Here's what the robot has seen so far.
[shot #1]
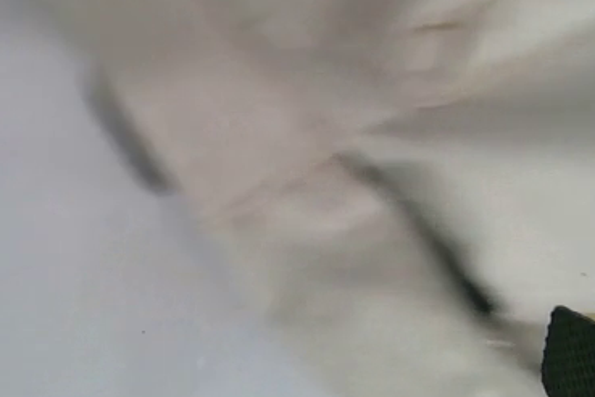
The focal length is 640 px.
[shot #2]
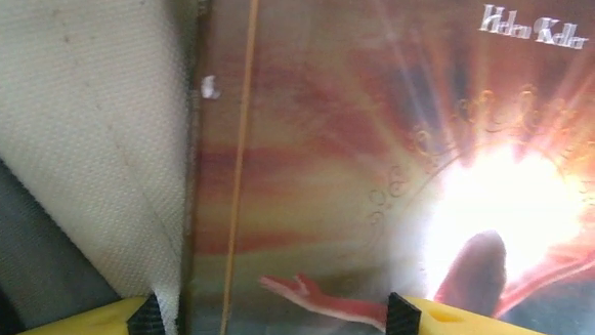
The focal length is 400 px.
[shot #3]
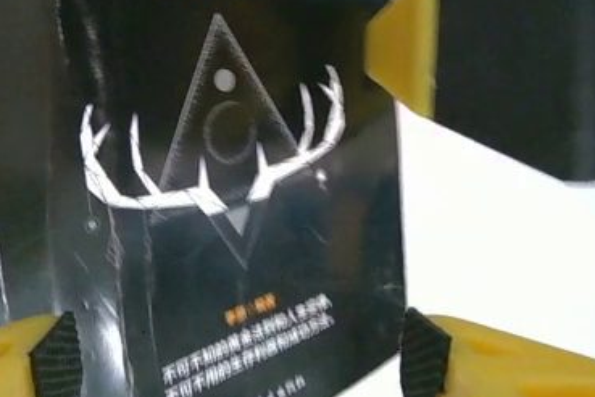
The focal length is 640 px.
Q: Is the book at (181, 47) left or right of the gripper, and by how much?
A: Roughly 15 mm left.
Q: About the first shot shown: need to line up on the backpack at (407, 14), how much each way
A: Roughly 60 mm right and 1 mm up.
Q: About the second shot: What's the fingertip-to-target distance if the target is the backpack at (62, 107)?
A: 63 mm away.
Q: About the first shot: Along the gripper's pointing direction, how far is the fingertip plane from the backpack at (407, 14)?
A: Roughly 149 mm ahead of the tips.
